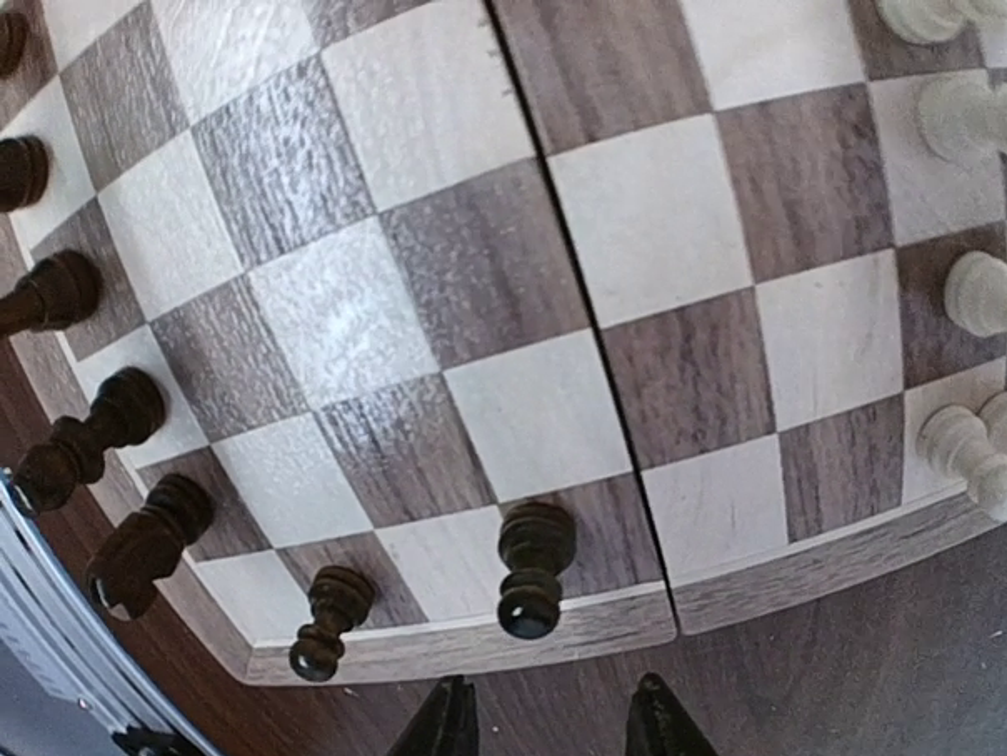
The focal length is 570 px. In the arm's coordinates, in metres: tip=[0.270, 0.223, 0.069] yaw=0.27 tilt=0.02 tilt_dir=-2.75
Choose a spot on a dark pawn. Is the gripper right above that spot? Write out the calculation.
Dark pawn: at (539, 543)
Spot straight below the gripper: (553, 578)
Gap right in the picture ≈ -0.002 m
Gap up in the picture ≈ 0.017 m
Picture right, in the arm's axes = (cos(yaw), sin(yaw)) = (cos(0.27), sin(0.27)) = (0.964, 0.267)
Picture up, in the arm's axes = (-sin(yaw), cos(yaw)) = (-0.267, 0.964)
Move = gap right · picture right + gap up · picture up = -0.002 · (0.964, 0.267) + 0.017 · (-0.267, 0.964) = (-0.006, 0.016) m
Target = tip + move = (0.270, 0.223) + (-0.006, 0.016) = (0.264, 0.239) m
Distance to move = √((-0.006)² + 0.016²) = 0.017 m
Lined up (within 0.02 m)? 0.017 < 0.02, so yes
